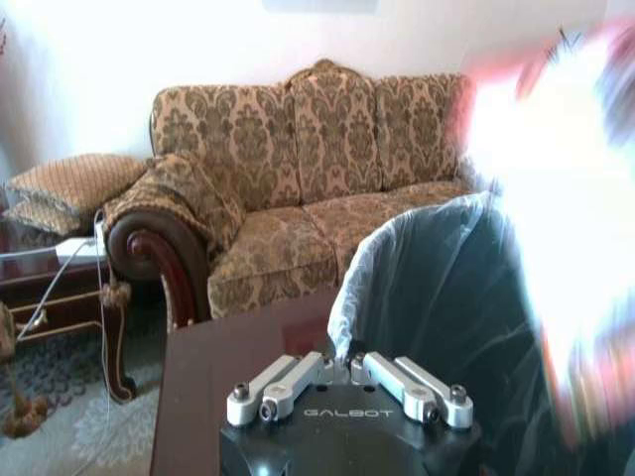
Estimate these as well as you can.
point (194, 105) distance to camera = 169.7 cm.
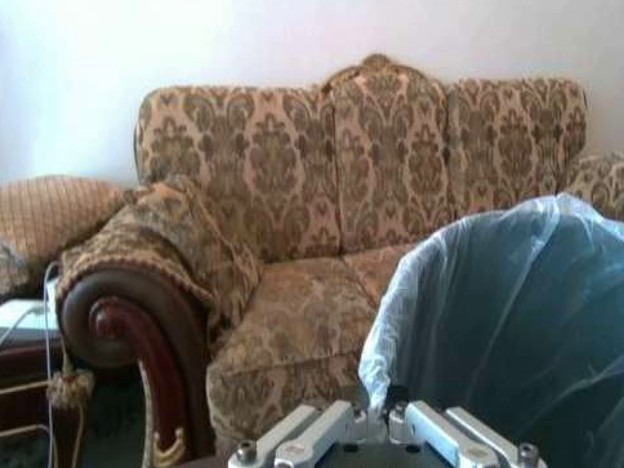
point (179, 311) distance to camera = 113.0 cm.
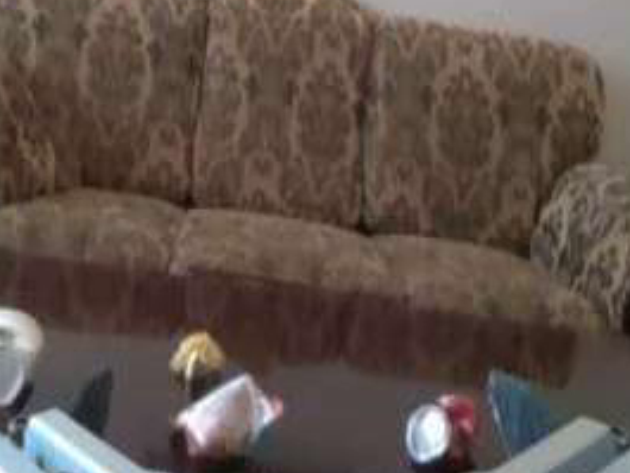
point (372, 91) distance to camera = 250.7 cm.
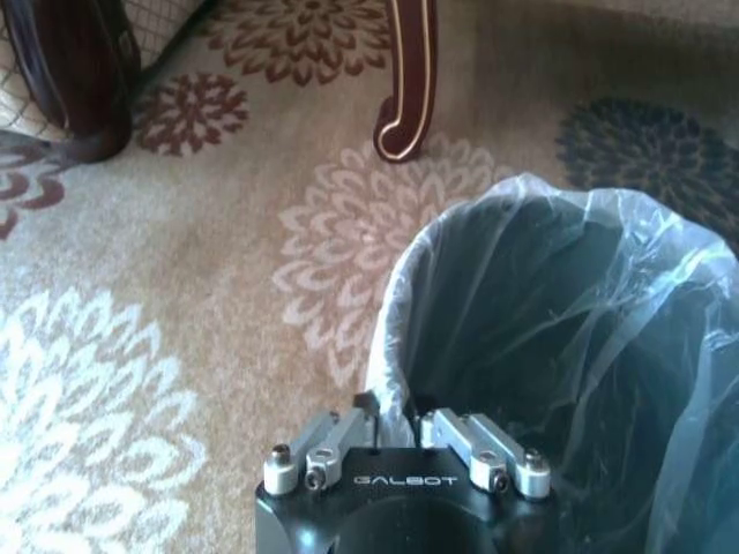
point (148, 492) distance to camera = 42.3 cm.
